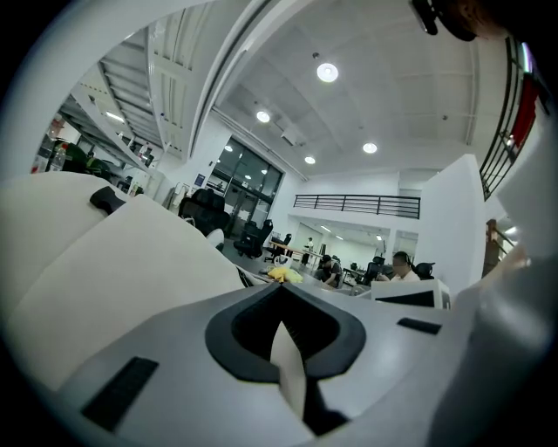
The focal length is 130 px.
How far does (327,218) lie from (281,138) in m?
4.34

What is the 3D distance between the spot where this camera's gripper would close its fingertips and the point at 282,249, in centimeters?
396.4

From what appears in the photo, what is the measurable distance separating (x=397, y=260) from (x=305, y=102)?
5.55 metres

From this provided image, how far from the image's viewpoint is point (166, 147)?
144.6 centimetres

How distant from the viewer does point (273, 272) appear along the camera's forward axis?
562mm

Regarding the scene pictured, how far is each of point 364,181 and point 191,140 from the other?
6550 millimetres

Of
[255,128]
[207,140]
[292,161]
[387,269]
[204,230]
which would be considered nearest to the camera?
[204,230]

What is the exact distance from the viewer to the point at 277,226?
6.87 meters

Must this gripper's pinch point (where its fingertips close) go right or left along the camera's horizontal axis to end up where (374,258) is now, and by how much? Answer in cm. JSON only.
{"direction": "right", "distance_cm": 228.9}

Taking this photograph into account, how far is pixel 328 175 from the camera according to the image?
6.67m

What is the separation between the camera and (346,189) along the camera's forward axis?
5.57 metres

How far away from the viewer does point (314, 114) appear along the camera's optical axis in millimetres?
4275

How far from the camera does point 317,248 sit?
784.0 centimetres

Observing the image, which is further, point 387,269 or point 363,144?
point 363,144

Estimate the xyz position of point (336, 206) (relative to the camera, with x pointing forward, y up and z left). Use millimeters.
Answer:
(5577, 543, -2589)

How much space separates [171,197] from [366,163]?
837.7cm

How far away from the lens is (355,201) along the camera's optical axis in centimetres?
505.6

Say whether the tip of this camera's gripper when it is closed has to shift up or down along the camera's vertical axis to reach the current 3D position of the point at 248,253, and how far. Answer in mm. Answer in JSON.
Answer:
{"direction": "down", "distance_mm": 654}

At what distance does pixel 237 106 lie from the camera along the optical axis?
15.253 feet

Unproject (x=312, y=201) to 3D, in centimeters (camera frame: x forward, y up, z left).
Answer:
(661.1, 89.8, -172.2)

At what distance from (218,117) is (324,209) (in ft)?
20.48

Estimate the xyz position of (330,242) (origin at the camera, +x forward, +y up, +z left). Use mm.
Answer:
(7480, -1420, -3039)

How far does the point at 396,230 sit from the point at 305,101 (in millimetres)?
5626

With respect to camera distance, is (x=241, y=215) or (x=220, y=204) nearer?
(x=220, y=204)

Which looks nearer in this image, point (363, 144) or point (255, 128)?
point (363, 144)

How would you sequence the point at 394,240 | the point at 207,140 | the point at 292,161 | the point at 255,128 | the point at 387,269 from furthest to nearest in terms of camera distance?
the point at 292,161
the point at 255,128
the point at 207,140
the point at 394,240
the point at 387,269

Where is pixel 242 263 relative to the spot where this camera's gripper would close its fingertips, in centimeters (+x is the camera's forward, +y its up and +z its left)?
(52.4, -17.4, 19.3)
